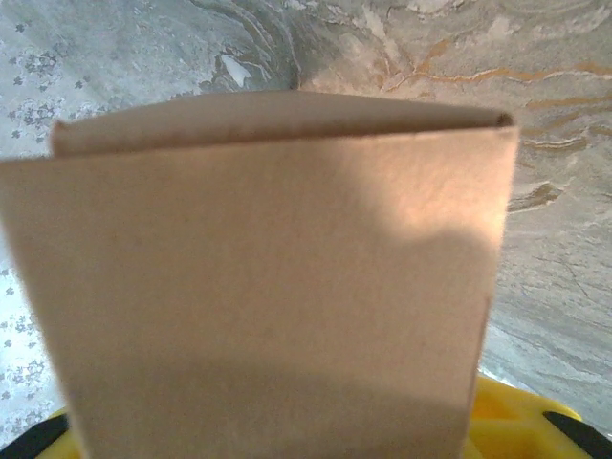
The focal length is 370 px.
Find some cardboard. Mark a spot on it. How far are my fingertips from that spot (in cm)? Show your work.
Where the fingertips would meet: pixel (311, 371), depth ≈ 9.3 cm
Cardboard: pixel (258, 272), depth ≈ 4.9 cm
Ahead = object depth - fingertip depth = 4.9 - 9.3 = -4.4 cm
Right of the fingertips ≈ -0.7 cm
Down from the fingertips ≈ -3.0 cm
Total distance = sqrt(ahead^2 + right^2 + down^2) = sqrt((-4.4)^2 + (-0.7)^2 + (-3.0)^2) = 5.4 cm
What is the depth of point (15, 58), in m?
0.609
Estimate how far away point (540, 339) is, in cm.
18.5
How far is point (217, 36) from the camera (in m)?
0.177
